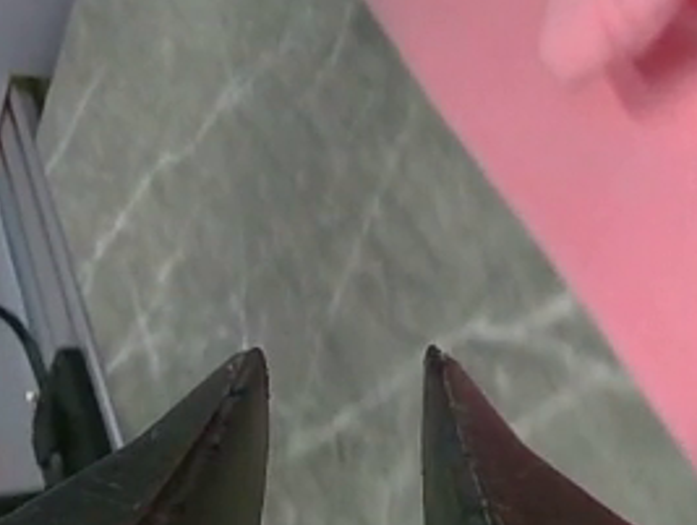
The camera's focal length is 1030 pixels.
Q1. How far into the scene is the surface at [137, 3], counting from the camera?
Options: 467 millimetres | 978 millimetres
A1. 467 millimetres

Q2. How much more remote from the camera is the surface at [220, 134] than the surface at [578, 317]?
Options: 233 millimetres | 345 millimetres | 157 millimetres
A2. 157 millimetres

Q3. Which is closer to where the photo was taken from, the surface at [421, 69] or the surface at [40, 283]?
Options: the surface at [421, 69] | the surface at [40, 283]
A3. the surface at [421, 69]

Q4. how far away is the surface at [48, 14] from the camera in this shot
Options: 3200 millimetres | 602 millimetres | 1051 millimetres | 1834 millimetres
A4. 602 millimetres

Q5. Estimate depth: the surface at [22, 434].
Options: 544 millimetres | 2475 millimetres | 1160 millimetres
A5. 544 millimetres

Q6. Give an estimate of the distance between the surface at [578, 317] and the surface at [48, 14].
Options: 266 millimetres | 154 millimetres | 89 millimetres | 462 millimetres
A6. 462 millimetres

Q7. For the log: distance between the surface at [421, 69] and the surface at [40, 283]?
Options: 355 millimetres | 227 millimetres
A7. 355 millimetres

